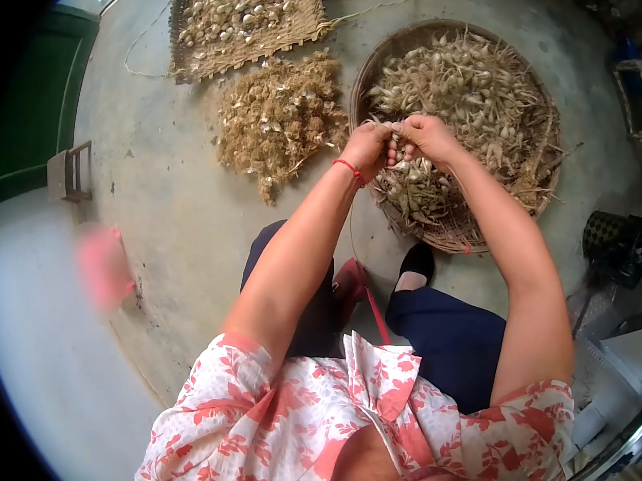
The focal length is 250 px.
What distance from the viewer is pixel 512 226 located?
0.801ft

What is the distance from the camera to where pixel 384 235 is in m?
0.60

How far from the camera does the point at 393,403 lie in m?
0.20

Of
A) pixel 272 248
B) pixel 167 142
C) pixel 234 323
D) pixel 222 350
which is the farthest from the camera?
pixel 167 142

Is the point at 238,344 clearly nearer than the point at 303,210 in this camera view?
Yes

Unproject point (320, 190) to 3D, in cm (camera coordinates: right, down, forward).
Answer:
(-0.1, -6.6, 32.4)

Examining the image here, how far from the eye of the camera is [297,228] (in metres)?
0.30

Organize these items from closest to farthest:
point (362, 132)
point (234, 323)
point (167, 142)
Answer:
1. point (234, 323)
2. point (362, 132)
3. point (167, 142)

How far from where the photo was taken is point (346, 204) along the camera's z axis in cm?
33.8

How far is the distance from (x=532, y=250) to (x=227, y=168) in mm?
648

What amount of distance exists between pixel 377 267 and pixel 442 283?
19.6cm

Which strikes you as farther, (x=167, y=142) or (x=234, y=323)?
(x=167, y=142)

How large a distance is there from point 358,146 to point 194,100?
520 mm

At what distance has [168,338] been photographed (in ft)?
2.53

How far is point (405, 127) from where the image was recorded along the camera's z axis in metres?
0.34

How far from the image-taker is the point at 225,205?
620mm

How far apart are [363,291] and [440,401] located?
0.25 meters

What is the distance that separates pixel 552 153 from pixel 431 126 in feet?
1.54

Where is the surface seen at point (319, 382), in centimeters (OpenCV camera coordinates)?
(-0.6, 14.8, 22.9)

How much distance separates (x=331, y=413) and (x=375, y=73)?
0.60m

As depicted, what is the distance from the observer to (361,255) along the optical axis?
620 millimetres

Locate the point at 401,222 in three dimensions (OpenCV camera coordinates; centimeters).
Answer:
(16.7, -3.7, 49.5)

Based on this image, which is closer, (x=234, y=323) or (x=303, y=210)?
(x=234, y=323)
